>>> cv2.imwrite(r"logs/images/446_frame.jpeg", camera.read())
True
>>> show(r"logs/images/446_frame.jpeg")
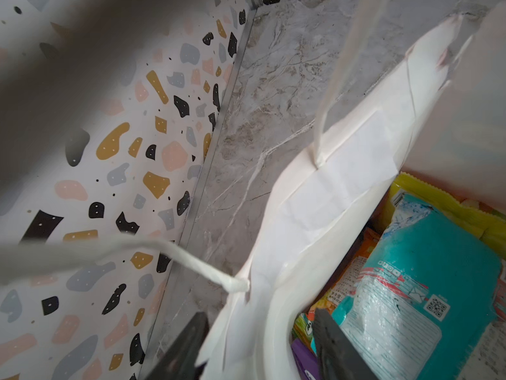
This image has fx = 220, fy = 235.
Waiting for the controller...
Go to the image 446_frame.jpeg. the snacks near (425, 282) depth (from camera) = 14.2 centimeters.
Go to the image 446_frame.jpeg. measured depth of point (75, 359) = 28.8 centimeters.
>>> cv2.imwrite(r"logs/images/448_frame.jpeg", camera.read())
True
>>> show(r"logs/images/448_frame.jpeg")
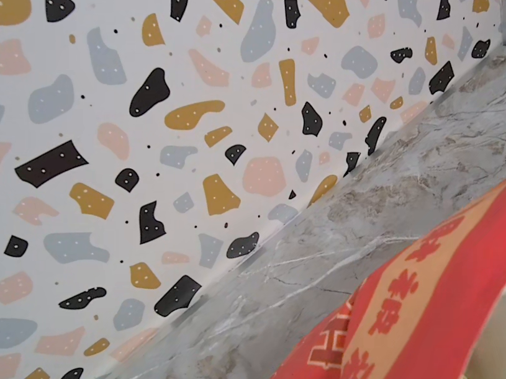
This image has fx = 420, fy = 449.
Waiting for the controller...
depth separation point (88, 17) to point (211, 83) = 6.4 centimeters.
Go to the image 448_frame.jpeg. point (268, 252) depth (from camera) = 51.8 centimeters.
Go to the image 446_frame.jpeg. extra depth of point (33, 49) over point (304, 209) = 14.1 centimeters.
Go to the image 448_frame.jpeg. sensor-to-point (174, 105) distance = 46.2 centimeters.
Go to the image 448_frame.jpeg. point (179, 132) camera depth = 47.2 centimeters.
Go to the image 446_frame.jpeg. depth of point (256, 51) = 52.9 centimeters.
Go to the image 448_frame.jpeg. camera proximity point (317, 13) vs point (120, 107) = Point (120, 107).
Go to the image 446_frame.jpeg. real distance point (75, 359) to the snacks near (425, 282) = 41.1 centimeters.
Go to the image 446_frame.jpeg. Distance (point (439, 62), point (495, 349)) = 16.2 centimeters.
